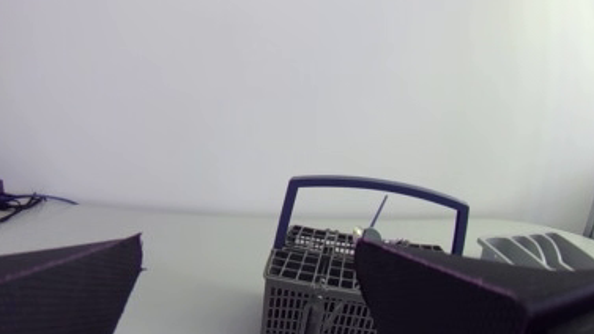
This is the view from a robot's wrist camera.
what is distance of pixel [18, 114] to the camera
[centimetres] Reply in plain English.
64.5 cm from the camera.
Quick one: depth of pixel [363, 120] (centimetres)? Reply in plain English.
82.0 cm from the camera.
Camera distance of pixel [356, 163] (centimetres)? Reply in plain English.
I'd say 84.3 cm.
How far from pixel [5, 192] is pixel [191, 158] (centimetres)? Reply in plain English.
I get 47.5 cm.
Estimate the distance between the camera and pixel [191, 158]. [centimetres] Reply in plain English.
The camera is 76.1 cm from pixel [191, 158].
